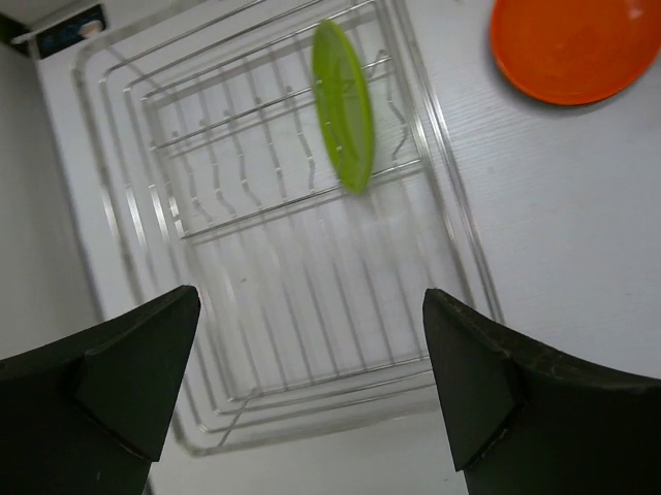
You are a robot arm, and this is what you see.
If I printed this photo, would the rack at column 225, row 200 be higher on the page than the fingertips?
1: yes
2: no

1

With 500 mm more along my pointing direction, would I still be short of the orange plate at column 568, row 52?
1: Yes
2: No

2

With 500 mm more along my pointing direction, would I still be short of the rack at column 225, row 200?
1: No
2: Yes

1

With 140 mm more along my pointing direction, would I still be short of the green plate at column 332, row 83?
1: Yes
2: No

1

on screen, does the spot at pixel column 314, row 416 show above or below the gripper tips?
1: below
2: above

1

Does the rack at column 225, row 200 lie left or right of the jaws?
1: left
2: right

1

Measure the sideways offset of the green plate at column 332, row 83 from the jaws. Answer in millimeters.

right by 12 mm

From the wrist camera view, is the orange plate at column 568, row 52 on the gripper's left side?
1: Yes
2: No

2

